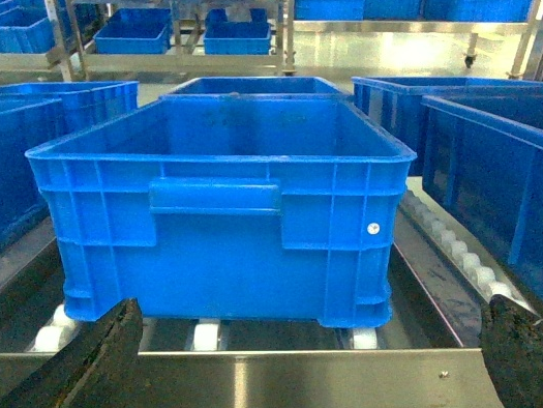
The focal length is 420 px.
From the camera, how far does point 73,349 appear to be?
0.256ft

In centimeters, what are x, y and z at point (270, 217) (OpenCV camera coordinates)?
(-0.1, 1.2, 34.3)

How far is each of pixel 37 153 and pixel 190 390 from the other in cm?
23.3

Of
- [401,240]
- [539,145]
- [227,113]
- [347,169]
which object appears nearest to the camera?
[347,169]

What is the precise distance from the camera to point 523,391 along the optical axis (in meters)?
0.082

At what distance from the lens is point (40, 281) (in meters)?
0.494

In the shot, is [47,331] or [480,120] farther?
[480,120]

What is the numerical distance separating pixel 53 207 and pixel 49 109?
0.427m

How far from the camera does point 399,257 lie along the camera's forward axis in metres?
0.491

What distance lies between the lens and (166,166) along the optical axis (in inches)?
13.15

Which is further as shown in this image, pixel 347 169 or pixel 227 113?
pixel 227 113

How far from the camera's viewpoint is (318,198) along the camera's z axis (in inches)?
13.11

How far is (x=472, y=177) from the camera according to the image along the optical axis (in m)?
0.594

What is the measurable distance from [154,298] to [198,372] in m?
0.096

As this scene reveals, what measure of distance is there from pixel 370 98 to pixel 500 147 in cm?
51.0

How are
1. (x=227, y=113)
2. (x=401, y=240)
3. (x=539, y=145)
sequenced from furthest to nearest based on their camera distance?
(x=227, y=113), (x=401, y=240), (x=539, y=145)

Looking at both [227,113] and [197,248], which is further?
[227,113]

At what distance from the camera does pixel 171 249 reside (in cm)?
36.2

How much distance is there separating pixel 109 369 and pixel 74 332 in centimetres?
35.6

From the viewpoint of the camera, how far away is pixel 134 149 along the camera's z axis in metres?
0.571

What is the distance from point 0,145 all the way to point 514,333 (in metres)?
0.644

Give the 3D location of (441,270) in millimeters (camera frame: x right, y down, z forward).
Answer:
(194, 77, 470)

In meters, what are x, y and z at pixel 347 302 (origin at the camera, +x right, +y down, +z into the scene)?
(0.068, 0.089, 0.370)
